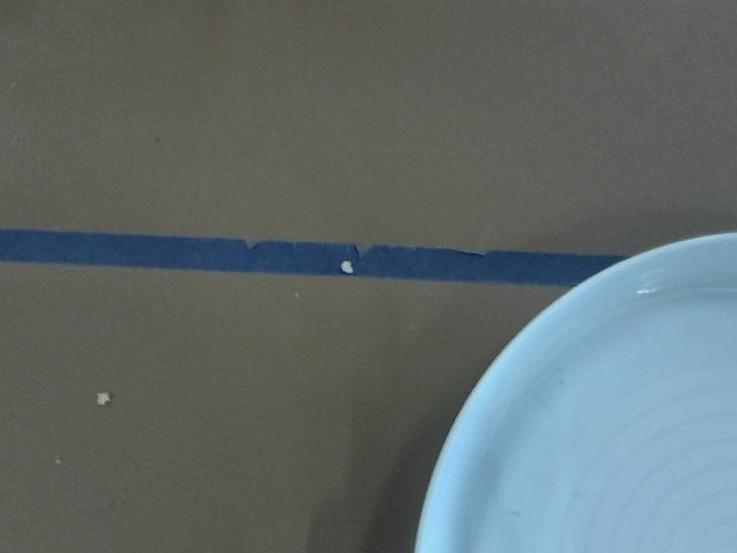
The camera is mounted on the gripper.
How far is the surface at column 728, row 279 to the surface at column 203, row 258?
144mm
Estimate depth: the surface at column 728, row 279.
154mm
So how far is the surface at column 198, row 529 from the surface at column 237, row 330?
55mm
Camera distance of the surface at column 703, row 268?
153mm
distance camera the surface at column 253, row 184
171mm
